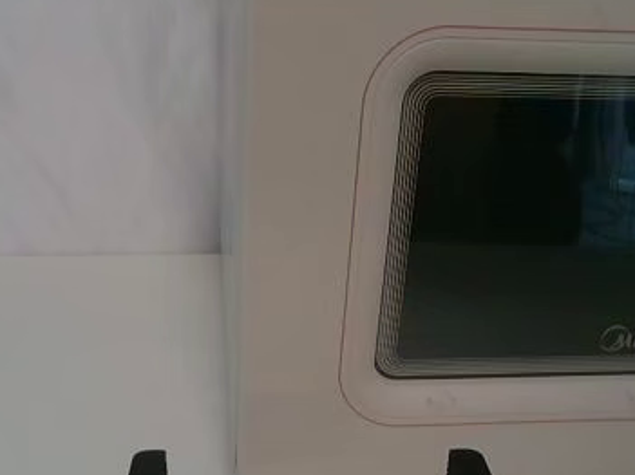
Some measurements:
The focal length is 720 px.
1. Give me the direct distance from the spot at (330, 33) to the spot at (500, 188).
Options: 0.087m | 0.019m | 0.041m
0.087m
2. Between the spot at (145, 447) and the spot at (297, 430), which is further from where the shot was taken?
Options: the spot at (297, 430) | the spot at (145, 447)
the spot at (145, 447)
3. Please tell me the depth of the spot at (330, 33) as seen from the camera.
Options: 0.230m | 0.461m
0.230m
